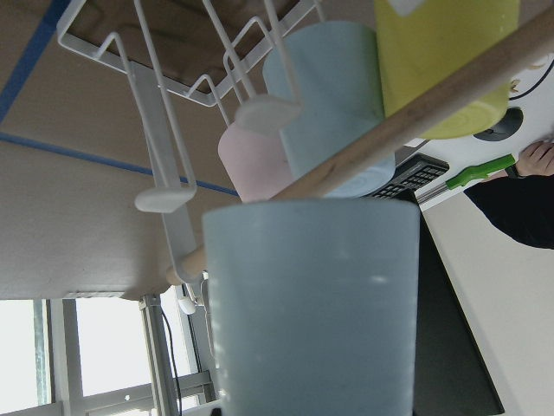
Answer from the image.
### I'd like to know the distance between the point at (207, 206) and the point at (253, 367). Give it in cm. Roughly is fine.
46

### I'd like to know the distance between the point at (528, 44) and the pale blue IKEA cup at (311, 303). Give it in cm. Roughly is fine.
11

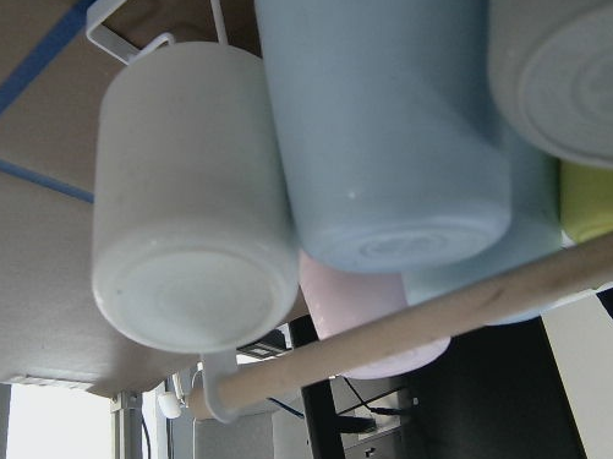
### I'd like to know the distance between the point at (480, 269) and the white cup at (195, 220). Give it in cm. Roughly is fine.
10

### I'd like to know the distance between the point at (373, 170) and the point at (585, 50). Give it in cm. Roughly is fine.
5

